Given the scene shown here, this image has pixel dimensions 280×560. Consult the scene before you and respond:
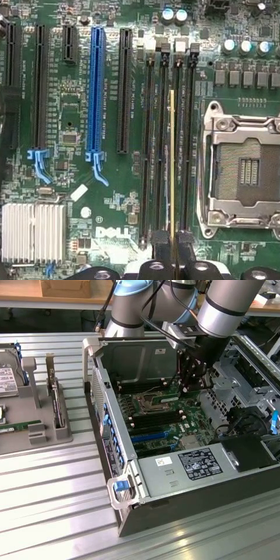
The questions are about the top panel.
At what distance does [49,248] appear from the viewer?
0.25 metres

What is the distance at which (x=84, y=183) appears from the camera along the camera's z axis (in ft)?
0.83

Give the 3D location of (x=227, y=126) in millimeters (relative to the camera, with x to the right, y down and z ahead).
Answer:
(65, -10, 243)

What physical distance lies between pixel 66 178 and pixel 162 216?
0.252 ft

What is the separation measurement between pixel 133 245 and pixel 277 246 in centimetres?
11.0

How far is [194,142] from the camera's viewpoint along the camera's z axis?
0.814ft

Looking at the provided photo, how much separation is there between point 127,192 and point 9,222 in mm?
88

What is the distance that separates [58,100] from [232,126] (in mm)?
130

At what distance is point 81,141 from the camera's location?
0.25 meters

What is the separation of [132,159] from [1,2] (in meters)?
0.15

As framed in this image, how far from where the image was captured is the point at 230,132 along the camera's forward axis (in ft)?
0.80

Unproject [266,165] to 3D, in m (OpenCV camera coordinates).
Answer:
(0.094, 0.019, 0.246)

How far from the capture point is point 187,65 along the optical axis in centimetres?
24.4

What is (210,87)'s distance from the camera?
24.7 cm

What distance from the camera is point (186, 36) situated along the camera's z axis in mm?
247

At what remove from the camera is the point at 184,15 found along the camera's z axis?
9.42 inches

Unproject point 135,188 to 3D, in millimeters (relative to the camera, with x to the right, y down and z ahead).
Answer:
(-3, 37, 251)

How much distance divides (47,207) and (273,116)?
180mm
